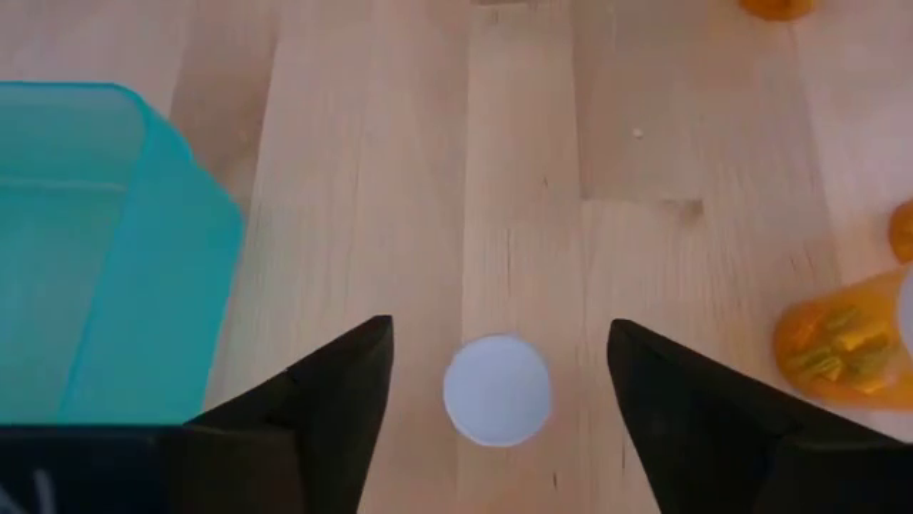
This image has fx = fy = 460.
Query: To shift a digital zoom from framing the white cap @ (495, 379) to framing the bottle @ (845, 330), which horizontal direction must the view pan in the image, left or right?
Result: Right.
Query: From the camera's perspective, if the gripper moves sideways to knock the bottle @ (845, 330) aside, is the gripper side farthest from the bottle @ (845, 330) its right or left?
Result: Left.
